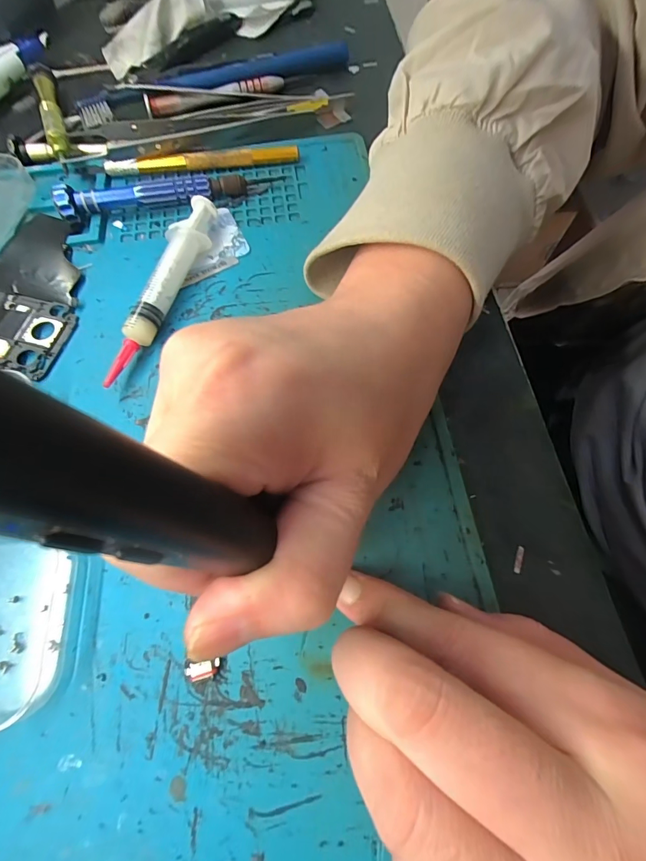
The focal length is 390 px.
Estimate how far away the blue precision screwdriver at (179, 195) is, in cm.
21.9
